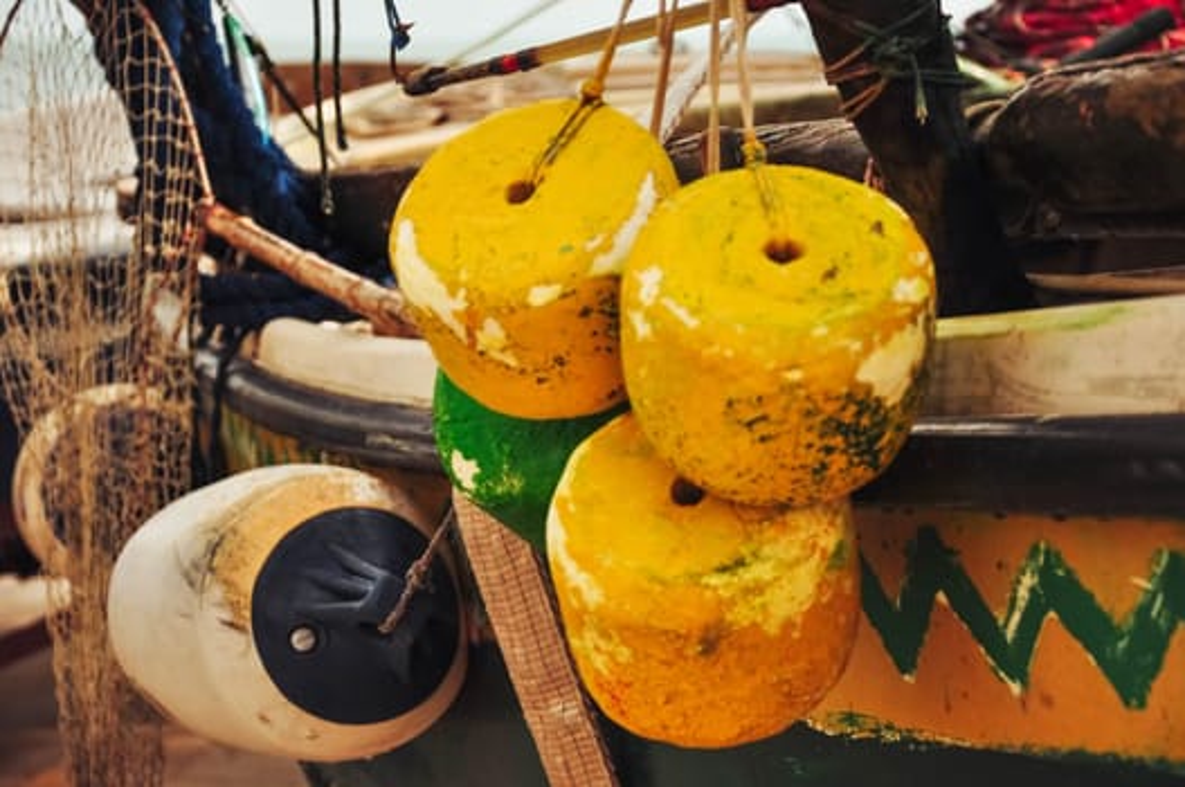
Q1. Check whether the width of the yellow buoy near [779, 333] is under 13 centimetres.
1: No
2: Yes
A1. 1

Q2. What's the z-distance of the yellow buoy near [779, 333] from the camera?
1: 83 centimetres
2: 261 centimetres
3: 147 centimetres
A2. 3

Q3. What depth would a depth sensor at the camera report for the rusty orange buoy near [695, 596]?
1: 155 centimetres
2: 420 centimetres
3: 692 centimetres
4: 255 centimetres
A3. 1

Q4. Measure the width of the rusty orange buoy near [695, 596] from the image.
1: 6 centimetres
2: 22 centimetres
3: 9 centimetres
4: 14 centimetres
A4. 2

